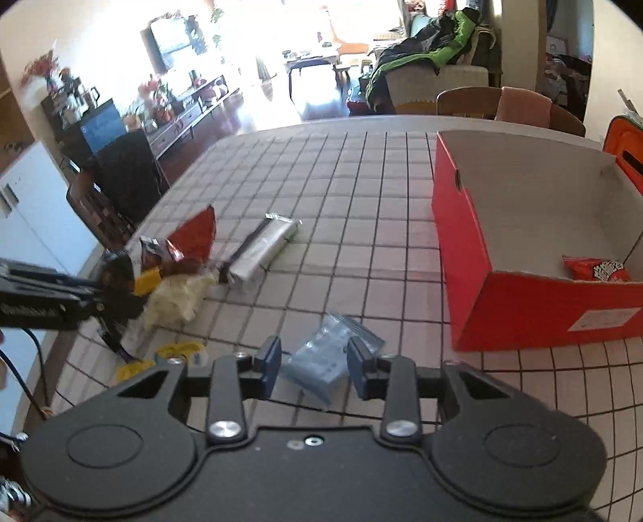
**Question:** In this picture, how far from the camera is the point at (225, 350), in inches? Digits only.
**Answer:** 10.7

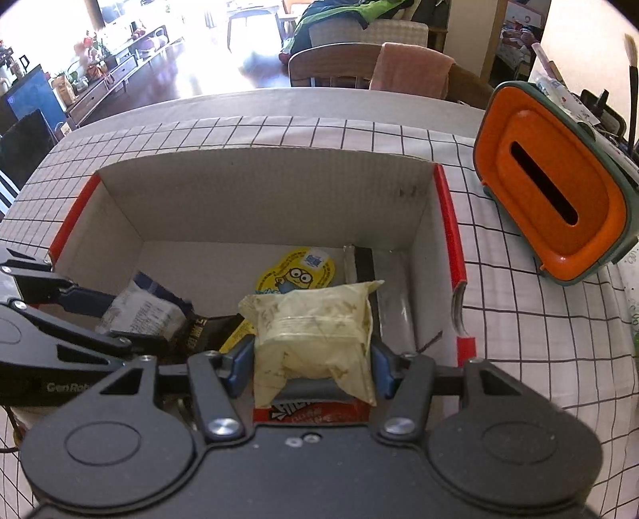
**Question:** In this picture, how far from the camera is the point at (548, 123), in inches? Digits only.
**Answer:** 6.5

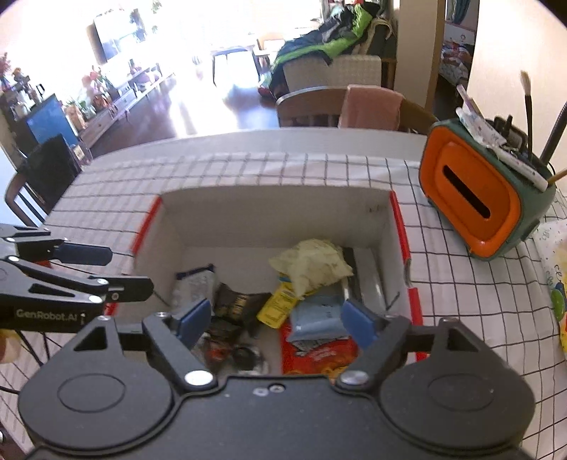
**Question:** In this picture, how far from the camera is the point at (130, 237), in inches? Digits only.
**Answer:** 15.6

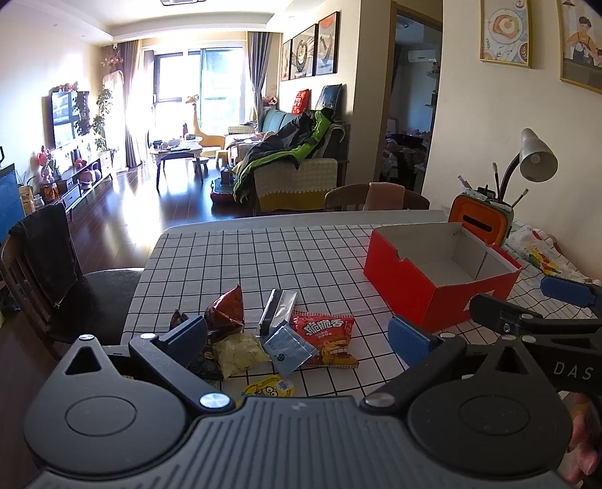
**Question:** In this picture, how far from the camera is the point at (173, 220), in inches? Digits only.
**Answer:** 98.6

